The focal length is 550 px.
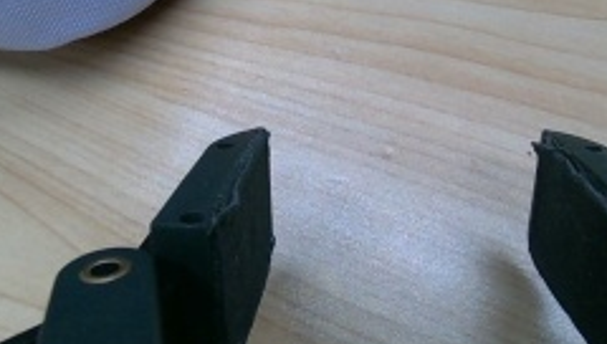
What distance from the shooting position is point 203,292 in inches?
2.74

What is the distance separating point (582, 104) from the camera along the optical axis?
0.421 feet

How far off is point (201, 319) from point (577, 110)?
0.339 ft

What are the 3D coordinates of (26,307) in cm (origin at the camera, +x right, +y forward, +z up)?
(-5.4, 11.5, -2.7)

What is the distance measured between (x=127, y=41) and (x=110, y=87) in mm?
16

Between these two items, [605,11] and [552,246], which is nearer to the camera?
[552,246]

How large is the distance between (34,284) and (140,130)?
0.041m

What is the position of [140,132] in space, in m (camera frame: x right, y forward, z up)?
(-0.039, 0.136, 0.009)

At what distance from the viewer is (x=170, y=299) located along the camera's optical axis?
7.1 cm

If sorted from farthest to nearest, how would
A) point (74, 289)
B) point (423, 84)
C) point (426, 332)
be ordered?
point (423, 84), point (426, 332), point (74, 289)

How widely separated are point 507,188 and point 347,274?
0.132 ft

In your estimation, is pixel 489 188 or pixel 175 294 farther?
pixel 489 188

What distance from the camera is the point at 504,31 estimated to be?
143 mm

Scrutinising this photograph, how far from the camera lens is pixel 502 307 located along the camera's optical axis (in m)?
0.106

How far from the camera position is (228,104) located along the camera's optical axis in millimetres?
138

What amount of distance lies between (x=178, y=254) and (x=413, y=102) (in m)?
0.082

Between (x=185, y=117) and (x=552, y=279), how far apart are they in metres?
0.091

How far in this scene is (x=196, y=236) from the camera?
0.221ft

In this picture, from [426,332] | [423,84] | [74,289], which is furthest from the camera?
[423,84]

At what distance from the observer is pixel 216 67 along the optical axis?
14.5 centimetres

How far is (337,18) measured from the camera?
0.150 meters

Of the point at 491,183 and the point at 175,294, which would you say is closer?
the point at 175,294

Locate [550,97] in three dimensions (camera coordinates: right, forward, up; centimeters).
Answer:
(6.1, 13.0, 1.8)
